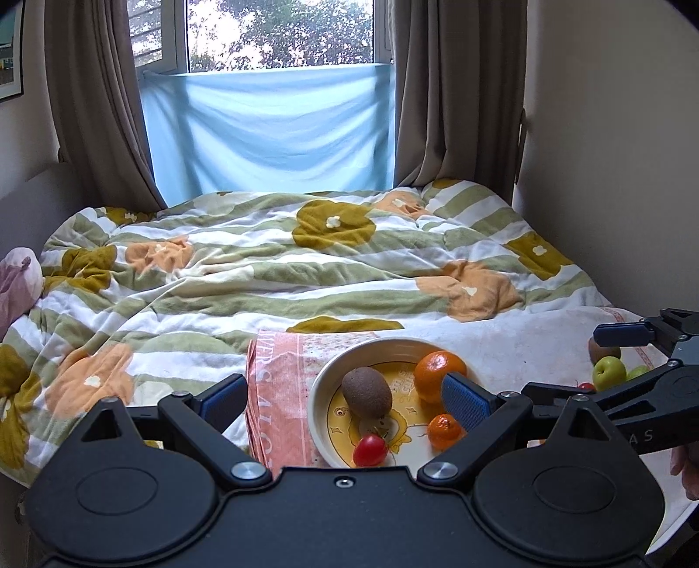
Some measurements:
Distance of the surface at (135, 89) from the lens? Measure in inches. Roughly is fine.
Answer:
37
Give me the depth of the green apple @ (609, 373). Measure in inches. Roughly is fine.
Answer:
13
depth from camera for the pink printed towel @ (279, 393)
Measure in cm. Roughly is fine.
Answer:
37
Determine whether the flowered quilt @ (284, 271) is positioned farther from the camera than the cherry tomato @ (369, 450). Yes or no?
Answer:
yes
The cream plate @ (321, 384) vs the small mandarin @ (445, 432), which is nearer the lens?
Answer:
small mandarin
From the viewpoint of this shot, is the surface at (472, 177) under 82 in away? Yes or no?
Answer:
yes
